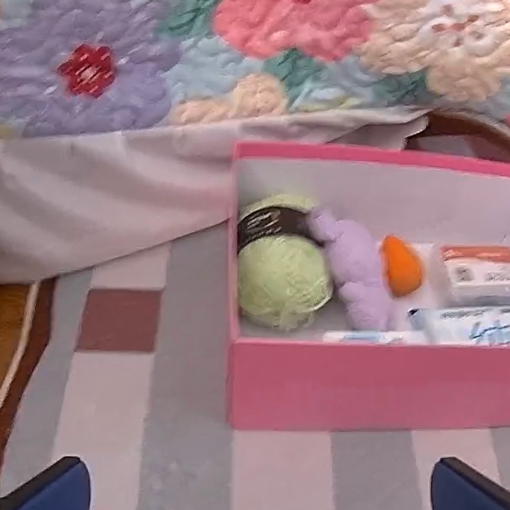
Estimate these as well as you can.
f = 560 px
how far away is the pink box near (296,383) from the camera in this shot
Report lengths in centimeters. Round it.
35 centimeters
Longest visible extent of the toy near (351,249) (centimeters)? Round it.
9 centimeters
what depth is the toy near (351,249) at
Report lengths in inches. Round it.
17 inches
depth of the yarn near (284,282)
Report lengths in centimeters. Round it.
41 centimeters
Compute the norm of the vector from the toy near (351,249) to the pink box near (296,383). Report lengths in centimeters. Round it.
13 centimeters
